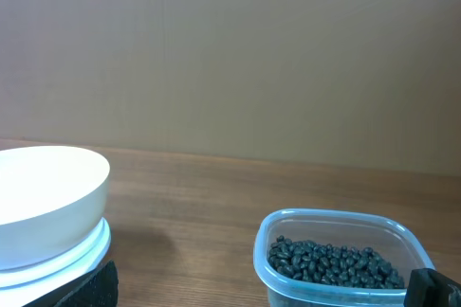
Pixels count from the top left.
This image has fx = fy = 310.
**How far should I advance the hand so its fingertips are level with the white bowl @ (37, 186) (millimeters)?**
250 millimeters

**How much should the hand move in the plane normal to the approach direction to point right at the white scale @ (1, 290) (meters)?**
0.239 meters left; 0.140 meters down

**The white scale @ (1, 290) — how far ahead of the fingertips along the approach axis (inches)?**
5.1 inches

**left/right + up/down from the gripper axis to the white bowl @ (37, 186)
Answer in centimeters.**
27.7 centimeters left; 9.8 centimeters down

